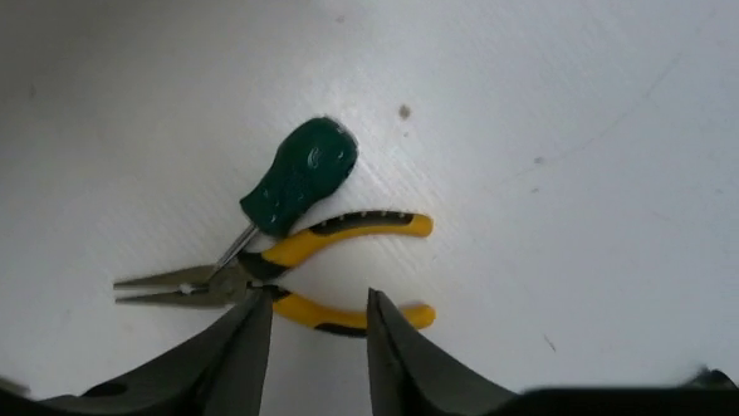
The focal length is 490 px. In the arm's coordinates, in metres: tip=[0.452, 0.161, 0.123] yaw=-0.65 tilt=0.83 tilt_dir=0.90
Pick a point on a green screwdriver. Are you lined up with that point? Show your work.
Green screwdriver: pixel (303, 175)
Going straight down, the gripper lands at: (321, 266)
Offset right in the image ≈ -0.008 m
Offset up in the image ≈ 0.044 m
Image right, in the arm's axes = (cos(yaw), sin(yaw)) = (cos(-0.65), sin(-0.65)) = (0.796, -0.605)
Image up, in the arm's axes = (-sin(yaw), cos(yaw)) = (0.605, 0.796)
Move = offset right * image right + offset up * image up = -0.008 * (0.796, -0.605) + 0.044 * (0.605, 0.796) = (0.020, 0.040) m
Goal = tip + move = (0.452, 0.161) + (0.020, 0.040) = (0.472, 0.201) m
Distance to move = sqrt(0.020^2 + 0.040^2) = 0.045 m
Lined up (within 0.02 m)? 0.045 >= 0.02, so no
